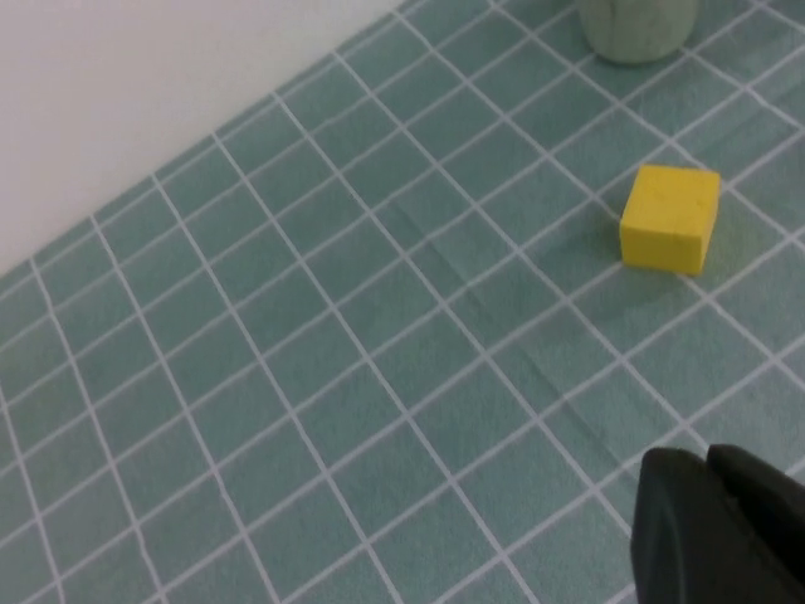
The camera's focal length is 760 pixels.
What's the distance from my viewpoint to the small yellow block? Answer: ~35cm
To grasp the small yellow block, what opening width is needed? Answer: ~4cm
